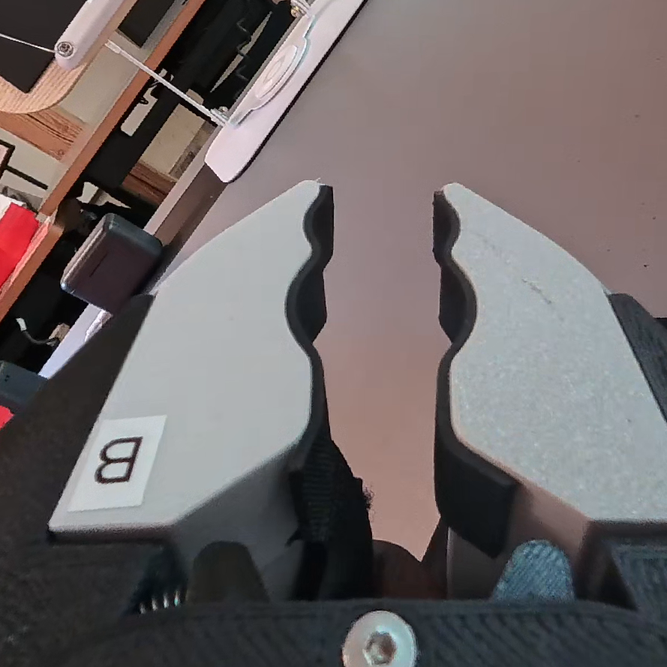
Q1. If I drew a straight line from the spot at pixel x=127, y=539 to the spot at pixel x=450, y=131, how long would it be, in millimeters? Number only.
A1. 251

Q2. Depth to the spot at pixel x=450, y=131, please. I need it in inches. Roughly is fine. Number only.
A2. 11

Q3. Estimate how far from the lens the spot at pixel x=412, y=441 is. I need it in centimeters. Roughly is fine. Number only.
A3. 21

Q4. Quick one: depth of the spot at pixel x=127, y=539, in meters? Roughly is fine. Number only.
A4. 0.07

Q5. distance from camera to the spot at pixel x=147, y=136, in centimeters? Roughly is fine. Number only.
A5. 173

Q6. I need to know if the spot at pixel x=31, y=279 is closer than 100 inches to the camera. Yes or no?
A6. Yes

